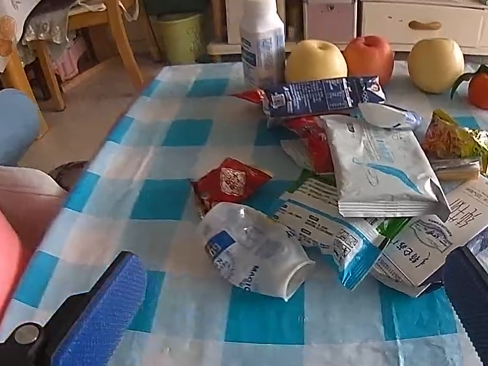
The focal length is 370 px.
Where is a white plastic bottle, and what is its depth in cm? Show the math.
Pixel: (261, 26)
Edges: (240, 41), (284, 38)
Apparent size = √((284 − 240)² + (41 − 38)²) = 44 px
Physical size ≈ 5.5 cm
Depth = focal length × physical size / apparent size = 370 × 5.5 / 44 = 46.2 cm
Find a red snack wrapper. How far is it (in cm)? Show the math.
Pixel: (231, 182)
Edges: (200, 202), (253, 167)
Apparent size = √((253 − 200)² + (202 − 167)²) = 64 px
Physical size ≈ 5.9 cm
Depth = focal length × physical size / apparent size = 370 × 5.9 / 64 = 34.1 cm
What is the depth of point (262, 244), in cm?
27.3
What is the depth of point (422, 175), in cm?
27.7
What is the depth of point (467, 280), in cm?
9.2
